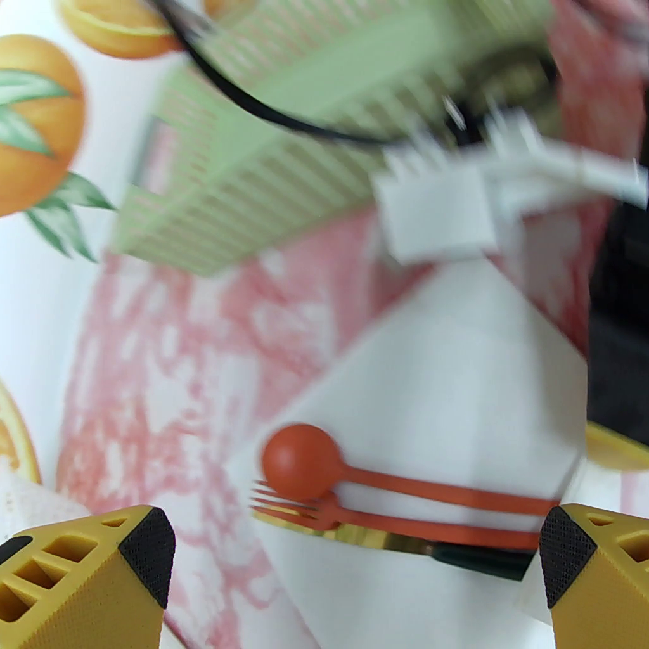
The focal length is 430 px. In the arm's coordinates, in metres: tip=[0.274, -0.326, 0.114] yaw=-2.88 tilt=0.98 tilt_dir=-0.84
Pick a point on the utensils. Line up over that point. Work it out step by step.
Utensils: at (407, 486)
Spot straight below the gripper: (463, 498)
Gap right in the image ≈ -0.027 m
Gap up in the image ≈ 0.007 m
Image right, in the arm's axes = (cos(yaw), sin(yaw)) = (cos(-2.88), sin(-2.88)) = (-0.966, -0.259)
Image up, in the arm's axes = (-sin(yaw), cos(yaw)) = (0.259, -0.966)
Move = gap right * image right + gap up * image up = -0.027 * (-0.966, -0.259) + 0.007 * (0.259, -0.966) = (0.028, 0.000) m
New position = tip + move = (0.274, -0.326) + (0.028, 0.000) = (0.302, -0.326) m
Length of the move = sqrt(0.028^2 + 0.000^2) = 0.028 m
Lined up before moving (within 0.02 m)? 0.028 >= 0.02, so no
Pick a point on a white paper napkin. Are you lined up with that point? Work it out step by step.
White paper napkin: at (466, 380)
Spot straight below the gripper: (463, 498)
Gap right in the image ≈ 0.004 m
Gap up in the image ≈ 0.055 m
Image right, in the arm's axes = (cos(yaw), sin(yaw)) = (cos(-2.88), sin(-2.88)) = (-0.966, -0.259)
Image up, in the arm's axes = (-sin(yaw), cos(yaw)) = (0.259, -0.966)
Move = gap right * image right + gap up * image up = 0.004 * (-0.966, -0.259) + 0.055 * (0.259, -0.966) = (0.010, -0.054) m
New position = tip + move = (0.274, -0.326) + (0.010, -0.054) = (0.284, -0.380) m
Length of the move = sqrt(0.010^2 + (-0.054)^2) = 0.055 m
Lined up (within 0.02 m)? 0.055 >= 0.02, so no
